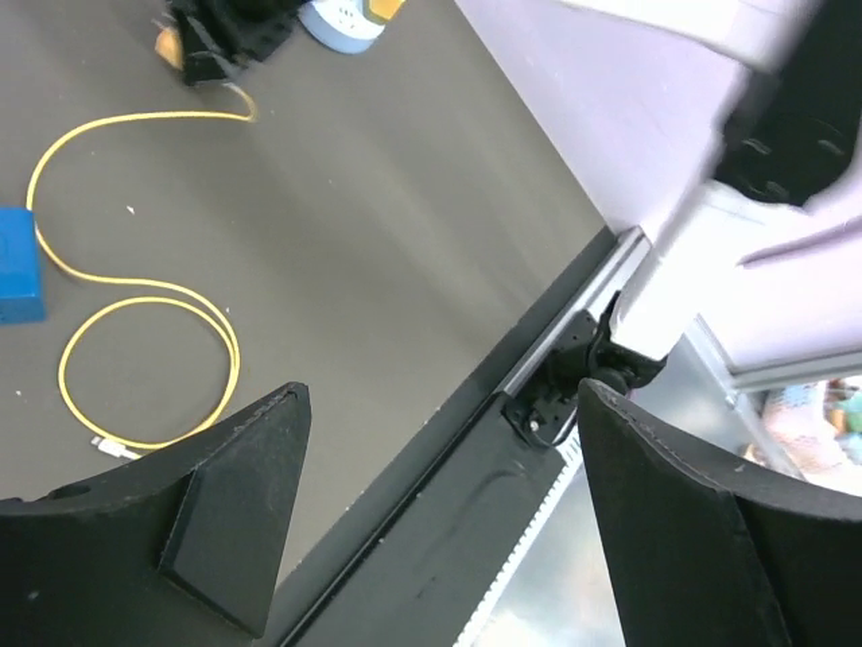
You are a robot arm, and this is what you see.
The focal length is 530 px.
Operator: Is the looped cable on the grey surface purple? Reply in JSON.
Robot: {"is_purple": false, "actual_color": "yellow"}
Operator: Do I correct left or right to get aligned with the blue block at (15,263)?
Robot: left
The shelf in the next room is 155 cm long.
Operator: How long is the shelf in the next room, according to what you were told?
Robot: The shelf in the next room is 155 cm long.
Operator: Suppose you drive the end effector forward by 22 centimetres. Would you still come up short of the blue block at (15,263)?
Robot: No.
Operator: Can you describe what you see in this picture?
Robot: Two black gripper fingers reach over a dark grey tabletop holding a yellow cable and a blue block, with a blurry white and black mechanical arm on the right.
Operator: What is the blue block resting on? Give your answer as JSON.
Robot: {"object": "blue block", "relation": "on", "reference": "grey surface"}
